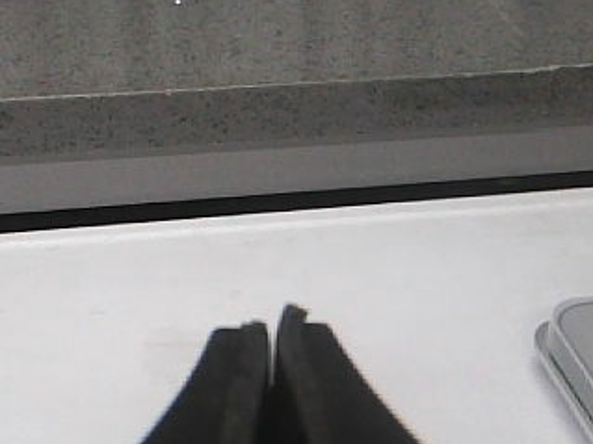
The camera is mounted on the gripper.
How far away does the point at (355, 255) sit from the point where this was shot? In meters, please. Estimated at 0.572 meters.
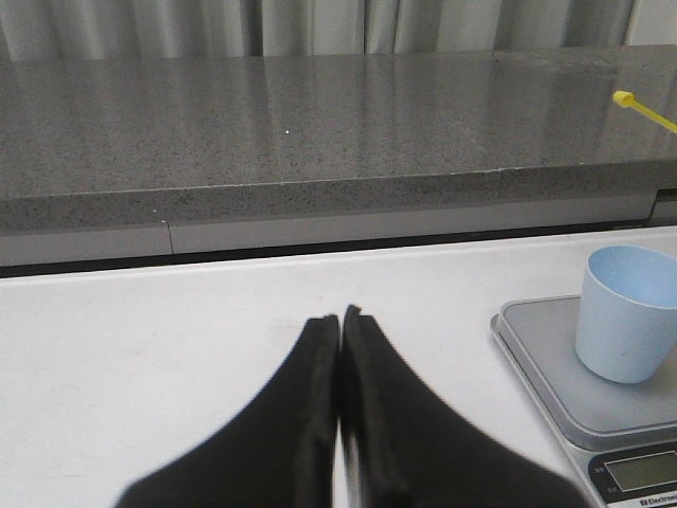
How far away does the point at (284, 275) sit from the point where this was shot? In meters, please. Estimated at 0.569 meters.
